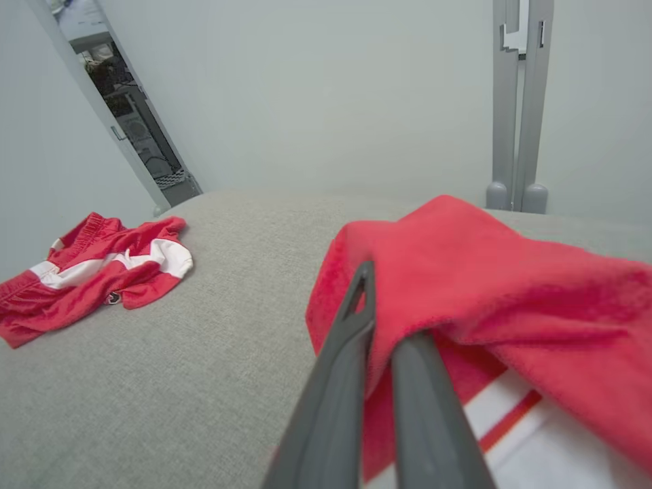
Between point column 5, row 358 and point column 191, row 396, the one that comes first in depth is point column 191, row 396.
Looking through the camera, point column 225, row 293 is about 33.9 centimetres away.
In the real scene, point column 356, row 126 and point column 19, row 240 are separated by 73.0 centimetres, point to point.
